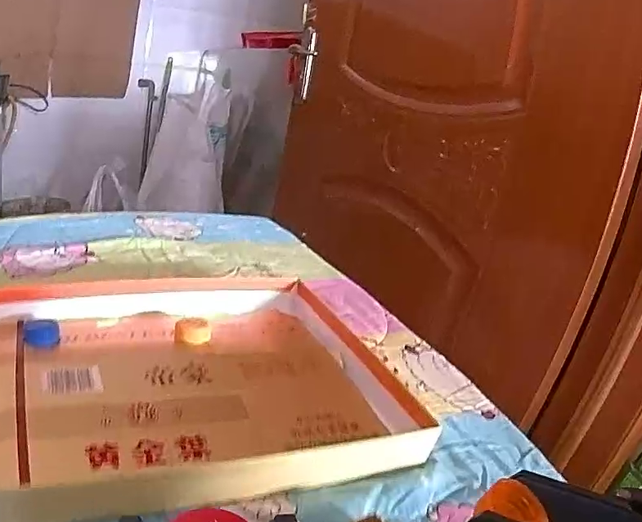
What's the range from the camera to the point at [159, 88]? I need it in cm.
207.4
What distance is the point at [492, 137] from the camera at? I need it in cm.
74.6
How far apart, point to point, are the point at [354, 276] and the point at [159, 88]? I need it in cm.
151.2
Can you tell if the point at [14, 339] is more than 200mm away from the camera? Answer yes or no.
yes
